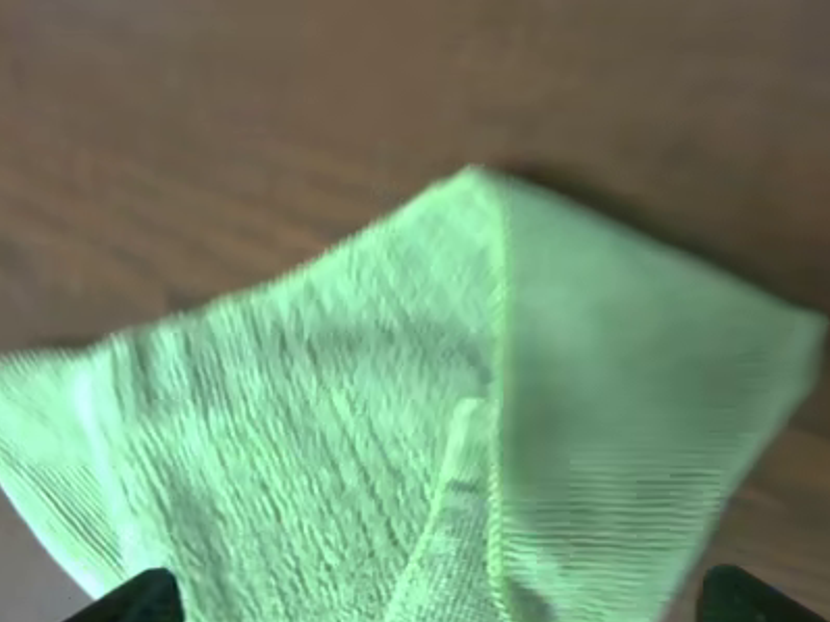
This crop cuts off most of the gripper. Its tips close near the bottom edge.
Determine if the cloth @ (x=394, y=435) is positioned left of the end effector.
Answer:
Yes.
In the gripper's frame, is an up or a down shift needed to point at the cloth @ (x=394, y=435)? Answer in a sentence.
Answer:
Move the gripper down.
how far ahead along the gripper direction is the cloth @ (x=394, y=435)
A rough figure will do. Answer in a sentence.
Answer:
I'd say 11cm.
